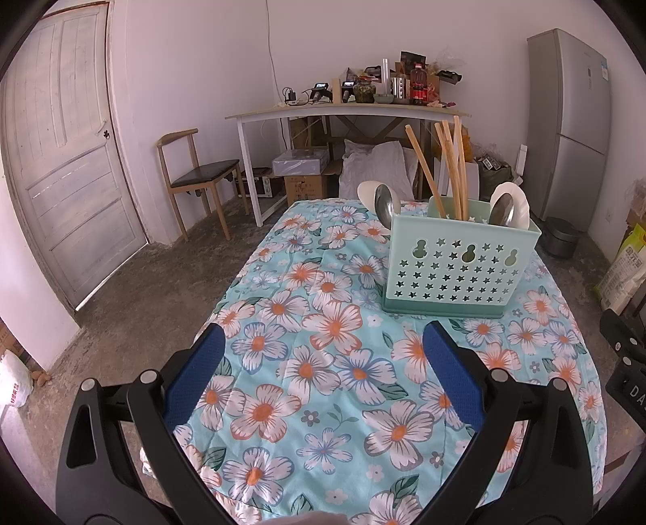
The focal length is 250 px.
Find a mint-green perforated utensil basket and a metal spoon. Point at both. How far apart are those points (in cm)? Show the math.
Mint-green perforated utensil basket: pixel (447, 267), depth ≈ 26.1 cm
Metal spoon: pixel (384, 208), depth ≈ 26.4 cm
Difference in the image plane ≈ 9.9 cm
Depth difference = 26.4 - 26.1 = 0.3 cm
Straight-line distance = sqrt(difference in the image plane^2 + depth difference^2) = sqrt(9.9^2 + 0.3^2) = 9.9 cm
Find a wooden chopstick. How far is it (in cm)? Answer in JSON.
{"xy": [409, 130], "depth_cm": 25.1}
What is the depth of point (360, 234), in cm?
42.7
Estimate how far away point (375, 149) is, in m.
1.48
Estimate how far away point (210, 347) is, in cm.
8.8
